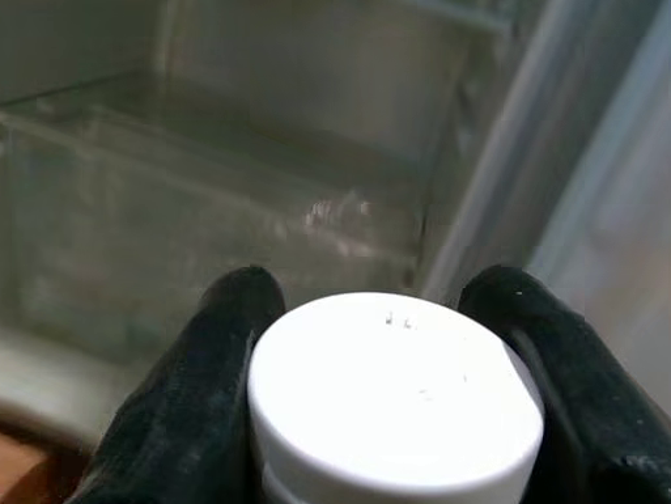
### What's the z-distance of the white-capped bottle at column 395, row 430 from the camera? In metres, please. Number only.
0.06

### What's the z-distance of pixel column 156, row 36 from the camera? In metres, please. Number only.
0.61

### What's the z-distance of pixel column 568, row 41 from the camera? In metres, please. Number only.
0.25

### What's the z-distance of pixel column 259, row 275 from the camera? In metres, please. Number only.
0.09

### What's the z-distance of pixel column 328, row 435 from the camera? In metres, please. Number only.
0.06

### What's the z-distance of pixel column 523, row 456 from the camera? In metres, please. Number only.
0.06

